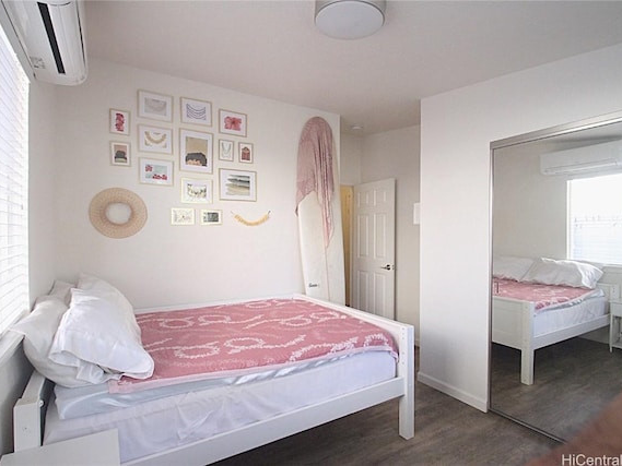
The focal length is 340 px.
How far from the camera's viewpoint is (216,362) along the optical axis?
164 centimetres

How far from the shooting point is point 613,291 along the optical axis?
6.86 feet

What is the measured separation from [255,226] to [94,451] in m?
2.23

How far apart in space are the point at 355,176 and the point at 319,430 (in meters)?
3.18

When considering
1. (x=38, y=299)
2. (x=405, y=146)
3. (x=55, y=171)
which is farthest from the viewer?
(x=405, y=146)

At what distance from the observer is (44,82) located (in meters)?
1.89

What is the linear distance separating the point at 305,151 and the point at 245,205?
85 centimetres

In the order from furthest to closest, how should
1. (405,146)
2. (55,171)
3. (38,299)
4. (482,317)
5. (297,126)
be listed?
(405,146)
(297,126)
(482,317)
(55,171)
(38,299)

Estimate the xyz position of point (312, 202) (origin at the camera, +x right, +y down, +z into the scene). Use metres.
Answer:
(0.01, -0.31, 3.43)

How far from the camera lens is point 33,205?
5.66 feet

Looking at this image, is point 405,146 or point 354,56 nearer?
point 354,56

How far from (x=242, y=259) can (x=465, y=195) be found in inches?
79.1

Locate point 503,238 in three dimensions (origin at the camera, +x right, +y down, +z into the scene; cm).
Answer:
(145, 4, 260)

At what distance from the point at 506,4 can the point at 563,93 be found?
2.91 ft

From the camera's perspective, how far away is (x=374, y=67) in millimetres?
2503

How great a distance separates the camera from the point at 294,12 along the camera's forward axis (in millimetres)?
1841

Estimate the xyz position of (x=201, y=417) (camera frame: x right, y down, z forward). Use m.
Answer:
(-0.51, 0.86, 1.56)

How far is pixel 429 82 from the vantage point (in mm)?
2779

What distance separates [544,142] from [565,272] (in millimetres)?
897

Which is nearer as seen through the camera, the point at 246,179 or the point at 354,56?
the point at 354,56

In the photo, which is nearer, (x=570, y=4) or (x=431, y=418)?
(x=570, y=4)

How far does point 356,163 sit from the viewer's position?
463cm

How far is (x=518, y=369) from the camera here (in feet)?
8.34
